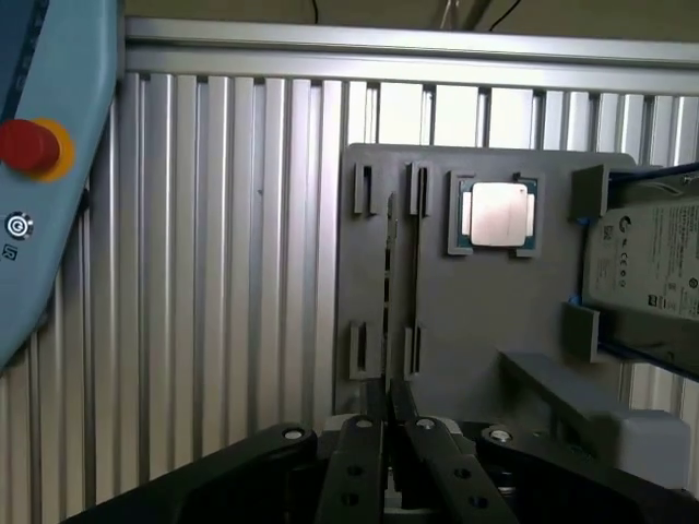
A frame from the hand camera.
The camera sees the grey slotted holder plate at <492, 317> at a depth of 30.5 cm.
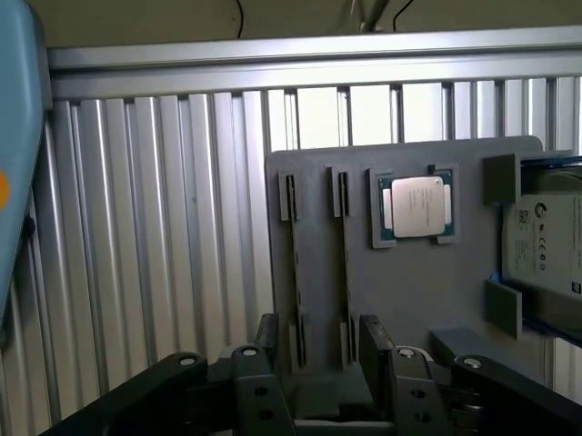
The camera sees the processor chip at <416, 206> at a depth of 25.2 cm.
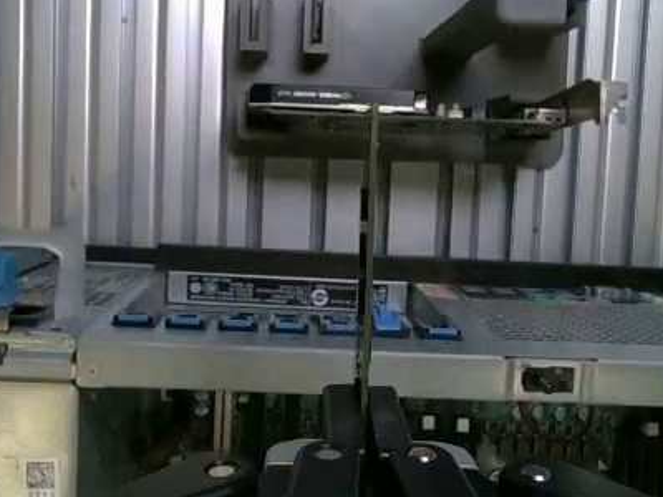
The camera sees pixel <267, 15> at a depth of 37.0 cm.
